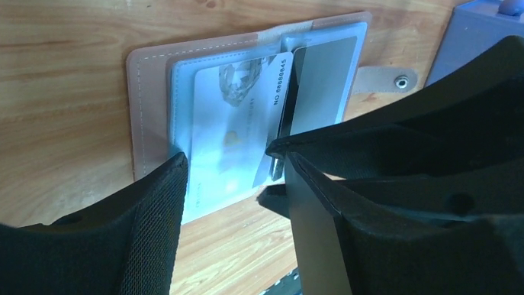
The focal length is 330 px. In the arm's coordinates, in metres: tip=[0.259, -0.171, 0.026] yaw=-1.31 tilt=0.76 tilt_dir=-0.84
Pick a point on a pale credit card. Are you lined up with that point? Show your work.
Pale credit card: pixel (239, 89)
Where the gripper would land if lowered straight down: (214, 140)
Offset right in the image ≈ 0.015 m
Offset up in the image ≈ 0.024 m
Image right, in the arm's axes = (cos(yaw), sin(yaw)) = (cos(-1.31), sin(-1.31)) = (0.258, -0.966)
Image up, in the arm's axes = (-sin(yaw), cos(yaw)) = (0.966, 0.258)
Move = offset right × image right + offset up × image up = 0.015 × (0.258, -0.966) + 0.024 × (0.966, 0.258) = (0.027, -0.008) m
New position = tip + move = (0.259, -0.171) + (0.027, -0.008) = (0.286, -0.179) m
Distance to move = √(0.027² + (-0.008)²) = 0.028 m
Lined up (within 0.02 m)? 0.028 ≥ 0.02, so no
